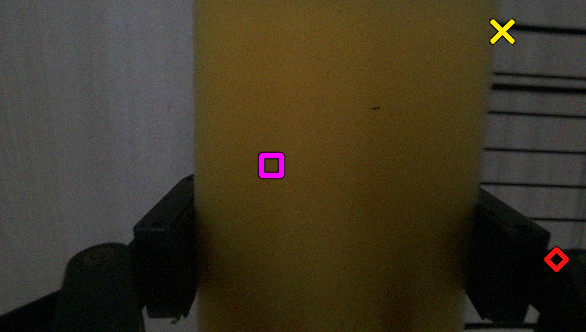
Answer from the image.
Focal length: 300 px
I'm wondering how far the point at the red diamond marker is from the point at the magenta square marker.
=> 6.0cm
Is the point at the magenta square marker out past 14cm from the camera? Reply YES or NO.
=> NO
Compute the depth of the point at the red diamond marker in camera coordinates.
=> 6.0cm
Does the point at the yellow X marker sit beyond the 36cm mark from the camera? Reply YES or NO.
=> NO
